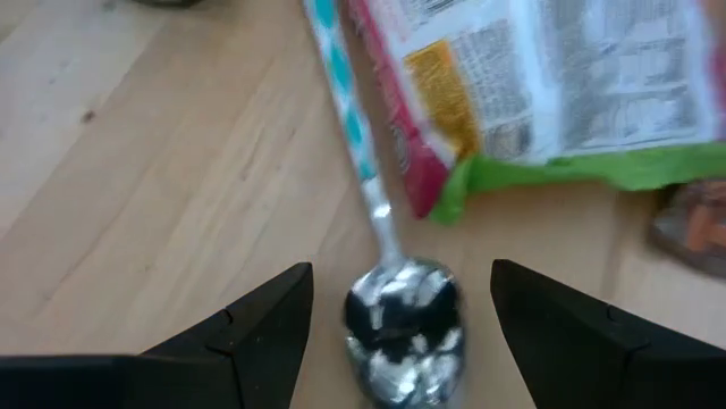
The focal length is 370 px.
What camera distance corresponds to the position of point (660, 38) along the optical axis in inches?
4.44

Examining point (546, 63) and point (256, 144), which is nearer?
point (546, 63)

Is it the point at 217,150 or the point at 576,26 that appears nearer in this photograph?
the point at 576,26

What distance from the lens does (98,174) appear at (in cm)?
12.3

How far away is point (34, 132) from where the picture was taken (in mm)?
126

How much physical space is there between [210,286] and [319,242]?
0.037 m

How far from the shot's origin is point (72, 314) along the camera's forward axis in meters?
0.110

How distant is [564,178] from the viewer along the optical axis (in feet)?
0.356

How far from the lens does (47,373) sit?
0.036m

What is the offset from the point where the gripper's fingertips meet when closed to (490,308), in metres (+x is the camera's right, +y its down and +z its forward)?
(0.031, 0.014, 0.011)

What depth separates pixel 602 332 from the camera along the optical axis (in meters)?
0.064

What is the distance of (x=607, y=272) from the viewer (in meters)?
0.128

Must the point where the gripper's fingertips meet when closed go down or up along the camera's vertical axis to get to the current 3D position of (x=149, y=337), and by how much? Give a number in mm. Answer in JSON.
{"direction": "down", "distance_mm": 20}

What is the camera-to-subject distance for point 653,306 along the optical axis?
125 mm

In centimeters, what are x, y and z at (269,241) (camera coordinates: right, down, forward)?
(-3.2, 1.1, 12.1)

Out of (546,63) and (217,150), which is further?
(217,150)

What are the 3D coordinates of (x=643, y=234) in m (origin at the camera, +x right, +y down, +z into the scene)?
(0.101, 0.010, 0.132)

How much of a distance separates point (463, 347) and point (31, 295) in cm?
13.3

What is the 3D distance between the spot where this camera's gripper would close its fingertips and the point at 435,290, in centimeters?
1.2

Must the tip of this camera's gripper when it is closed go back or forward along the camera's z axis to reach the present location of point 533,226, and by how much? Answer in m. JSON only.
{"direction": "forward", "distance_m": 0.021}

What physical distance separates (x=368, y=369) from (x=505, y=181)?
67 mm

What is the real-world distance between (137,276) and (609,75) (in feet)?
0.521

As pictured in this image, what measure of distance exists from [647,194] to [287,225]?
134mm

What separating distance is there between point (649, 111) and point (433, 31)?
0.071 m

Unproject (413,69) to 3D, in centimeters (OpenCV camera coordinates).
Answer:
(1.4, -4.0, 10.6)
